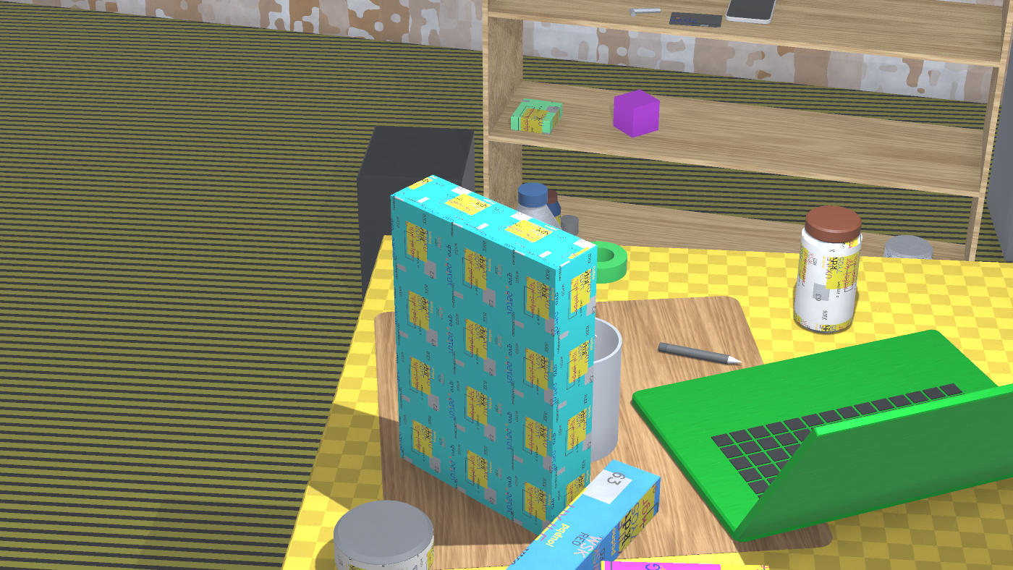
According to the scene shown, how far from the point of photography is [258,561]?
281.3 centimetres

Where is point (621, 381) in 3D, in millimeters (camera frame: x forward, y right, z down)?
(1732, 114, 96)

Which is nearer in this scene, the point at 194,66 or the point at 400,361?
the point at 400,361

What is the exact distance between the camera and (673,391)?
1695 millimetres

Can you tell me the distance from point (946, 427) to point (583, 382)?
29.8cm

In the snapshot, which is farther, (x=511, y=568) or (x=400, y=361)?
(x=400, y=361)

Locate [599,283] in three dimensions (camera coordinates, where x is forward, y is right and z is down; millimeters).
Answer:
(1897, 101, -2)

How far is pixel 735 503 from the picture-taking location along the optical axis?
1544 millimetres

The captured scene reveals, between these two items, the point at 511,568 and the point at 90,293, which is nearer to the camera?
the point at 511,568

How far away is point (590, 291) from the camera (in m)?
1.421

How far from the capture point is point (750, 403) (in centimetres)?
167.8

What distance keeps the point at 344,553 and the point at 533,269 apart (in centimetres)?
29.1

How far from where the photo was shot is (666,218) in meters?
3.305

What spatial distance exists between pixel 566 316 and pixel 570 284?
0.028 meters

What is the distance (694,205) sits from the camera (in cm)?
386.7

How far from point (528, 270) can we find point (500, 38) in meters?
1.724

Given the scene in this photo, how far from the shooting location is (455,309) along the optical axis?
1480 millimetres
